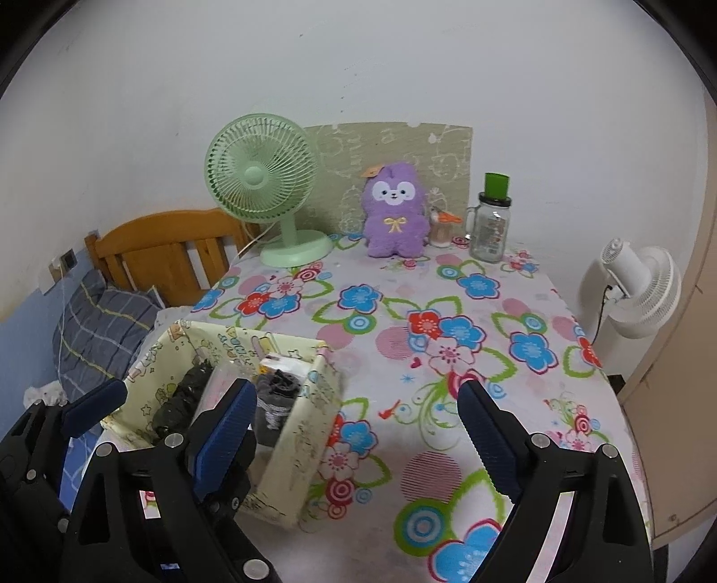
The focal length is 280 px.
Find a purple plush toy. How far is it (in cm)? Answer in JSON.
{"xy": [397, 225], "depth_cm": 53.8}
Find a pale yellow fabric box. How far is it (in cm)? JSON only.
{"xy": [277, 498], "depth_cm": 14.5}
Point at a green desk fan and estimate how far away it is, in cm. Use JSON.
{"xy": [260, 167], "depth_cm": 40.6}
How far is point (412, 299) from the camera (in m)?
0.45
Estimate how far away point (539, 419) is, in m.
0.25
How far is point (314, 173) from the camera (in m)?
0.45
